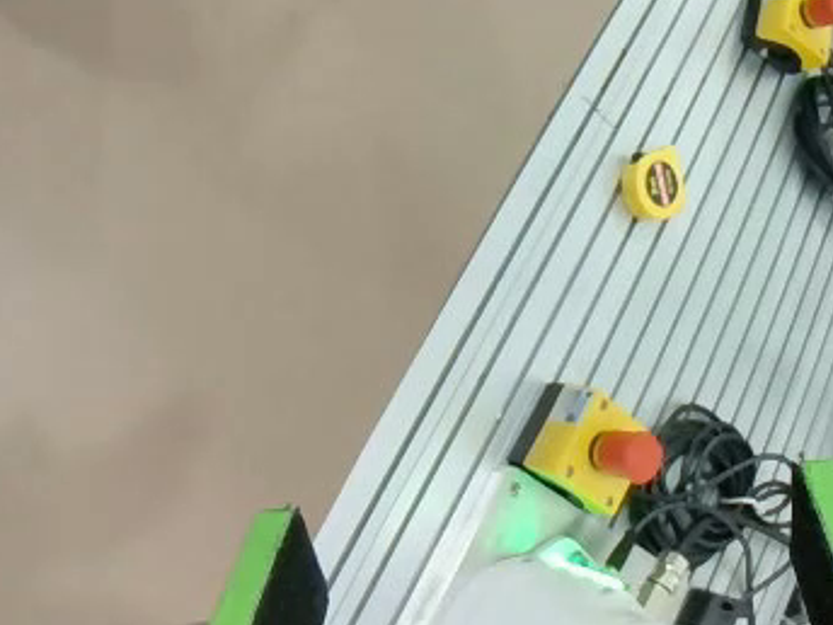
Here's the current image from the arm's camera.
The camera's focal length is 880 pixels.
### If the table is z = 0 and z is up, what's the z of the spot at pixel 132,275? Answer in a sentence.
It's 14.8 cm up.

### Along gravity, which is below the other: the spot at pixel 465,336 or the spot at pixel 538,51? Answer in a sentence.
It's the spot at pixel 465,336.

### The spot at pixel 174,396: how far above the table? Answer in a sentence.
Its height is 14.7 cm.

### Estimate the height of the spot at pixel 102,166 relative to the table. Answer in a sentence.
It's 14.8 cm up.

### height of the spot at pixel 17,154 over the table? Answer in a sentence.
Its height is 14.9 cm.

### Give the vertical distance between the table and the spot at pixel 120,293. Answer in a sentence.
Its height is 14.8 cm.

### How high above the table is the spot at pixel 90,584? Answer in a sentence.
It's 14.8 cm up.

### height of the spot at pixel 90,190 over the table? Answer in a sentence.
It's 14.8 cm up.

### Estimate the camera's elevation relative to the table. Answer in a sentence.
It's 54.7 cm up.

